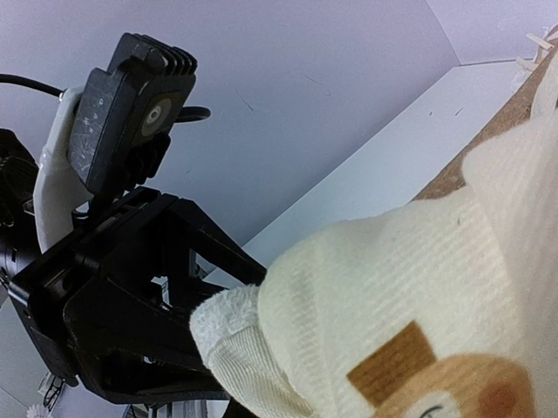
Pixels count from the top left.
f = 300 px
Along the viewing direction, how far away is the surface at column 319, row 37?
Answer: 502 mm
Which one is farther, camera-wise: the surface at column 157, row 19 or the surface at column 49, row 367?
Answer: The surface at column 157, row 19
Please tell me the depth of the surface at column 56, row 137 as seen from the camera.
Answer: 81 mm
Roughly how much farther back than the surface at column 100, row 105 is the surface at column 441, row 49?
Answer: 494 mm
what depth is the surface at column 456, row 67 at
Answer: 532 mm
